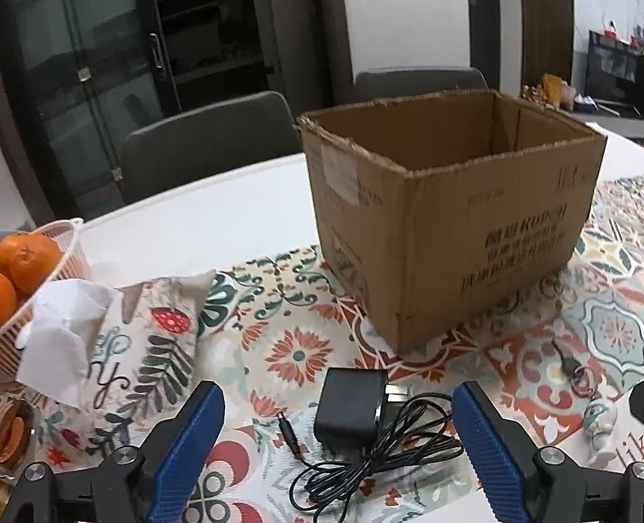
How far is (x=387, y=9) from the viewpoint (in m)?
1.149

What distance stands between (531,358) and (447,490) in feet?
0.418

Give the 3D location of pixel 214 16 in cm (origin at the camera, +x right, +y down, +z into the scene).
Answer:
(-98.6, -223.8, 249.0)

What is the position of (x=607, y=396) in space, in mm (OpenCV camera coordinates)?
(223, 99, 188)

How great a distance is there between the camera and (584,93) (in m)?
2.272

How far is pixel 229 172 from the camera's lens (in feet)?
1.993

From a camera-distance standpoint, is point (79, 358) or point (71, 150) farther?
point (71, 150)

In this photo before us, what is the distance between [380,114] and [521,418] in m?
0.273

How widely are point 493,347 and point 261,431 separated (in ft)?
0.621

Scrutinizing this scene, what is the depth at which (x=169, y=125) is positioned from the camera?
0.617 meters

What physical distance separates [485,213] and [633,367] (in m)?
0.201

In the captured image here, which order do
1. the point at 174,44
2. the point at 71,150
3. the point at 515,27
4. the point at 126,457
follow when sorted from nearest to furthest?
the point at 126,457 < the point at 71,150 < the point at 515,27 < the point at 174,44

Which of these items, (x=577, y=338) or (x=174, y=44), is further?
(x=174, y=44)

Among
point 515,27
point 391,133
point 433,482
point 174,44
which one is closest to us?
point 433,482

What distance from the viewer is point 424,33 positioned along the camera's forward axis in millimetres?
1243

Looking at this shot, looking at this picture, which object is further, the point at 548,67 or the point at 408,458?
the point at 548,67

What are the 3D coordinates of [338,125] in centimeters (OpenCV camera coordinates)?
(1.3, -11.7, 28.4)

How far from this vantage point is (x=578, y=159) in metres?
0.211

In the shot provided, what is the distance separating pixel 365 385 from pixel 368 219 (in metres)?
0.105

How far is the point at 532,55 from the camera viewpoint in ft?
6.842

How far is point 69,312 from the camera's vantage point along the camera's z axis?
195mm

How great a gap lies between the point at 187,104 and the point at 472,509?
3.390 metres

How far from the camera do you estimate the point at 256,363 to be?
27.1cm
